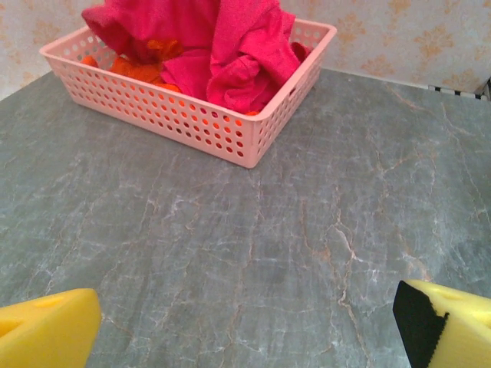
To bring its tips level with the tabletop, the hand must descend 17.0 centimeters.
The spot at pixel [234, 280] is 0.0 centimeters above the tabletop.
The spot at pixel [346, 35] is 2.5 centimeters above the tabletop.
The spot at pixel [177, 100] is 7.5 centimeters above the tabletop.
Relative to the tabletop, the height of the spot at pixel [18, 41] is 4.9 centimeters.
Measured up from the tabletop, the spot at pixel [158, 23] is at 11.3 centimeters.
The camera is 26.3 centimeters above the tabletop.
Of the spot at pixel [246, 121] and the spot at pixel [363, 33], the spot at pixel [246, 121] is higher.
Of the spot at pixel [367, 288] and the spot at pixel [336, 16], the spot at pixel [367, 288] is lower.
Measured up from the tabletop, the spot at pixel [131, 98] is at 5.4 centimeters.
